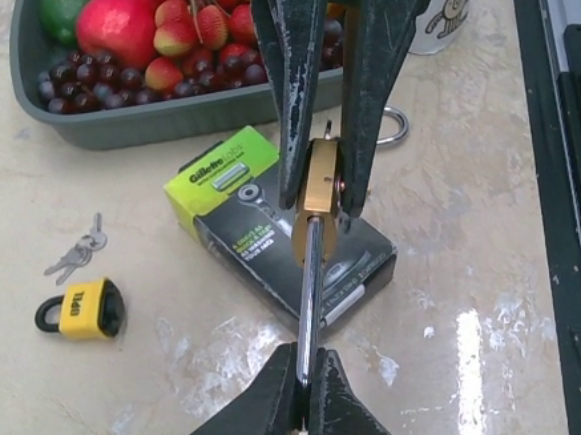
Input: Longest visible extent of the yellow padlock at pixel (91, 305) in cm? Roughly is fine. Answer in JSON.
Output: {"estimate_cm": 7}
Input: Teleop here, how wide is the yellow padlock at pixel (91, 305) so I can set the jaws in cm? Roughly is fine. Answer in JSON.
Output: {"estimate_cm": 5}
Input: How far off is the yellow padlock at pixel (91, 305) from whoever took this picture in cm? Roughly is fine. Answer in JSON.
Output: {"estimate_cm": 41}
